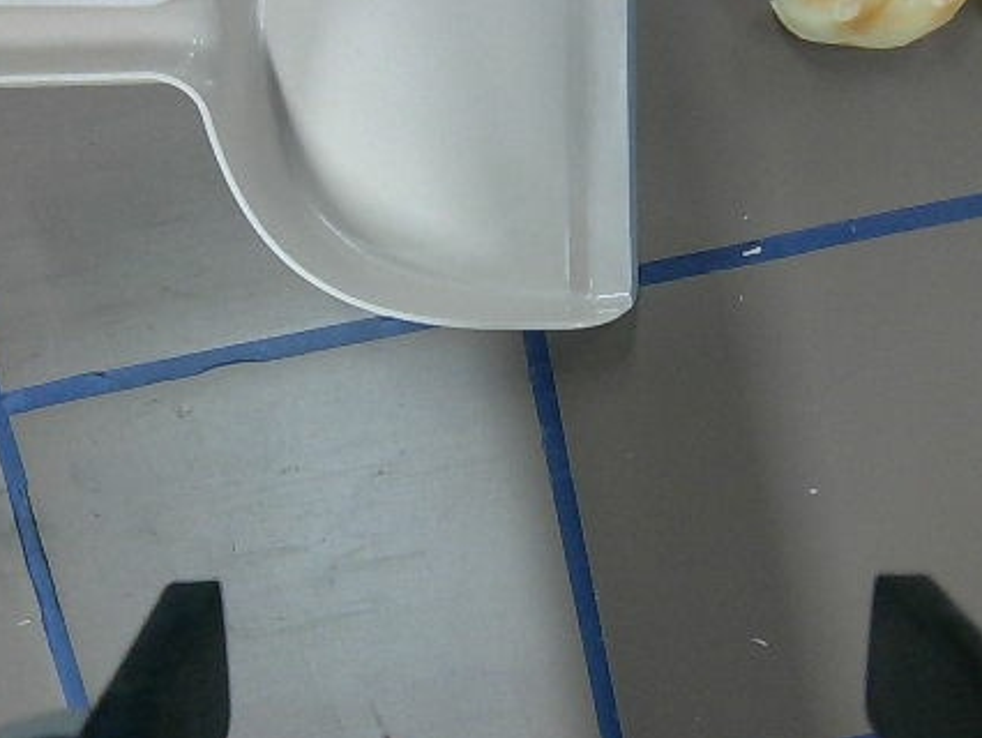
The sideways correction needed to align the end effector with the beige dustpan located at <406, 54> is 45 mm left.
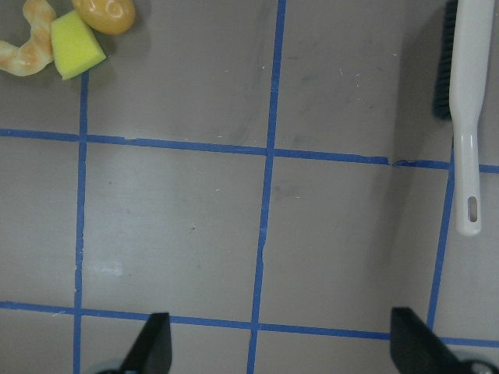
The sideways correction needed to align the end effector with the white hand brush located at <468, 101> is 228 mm right.
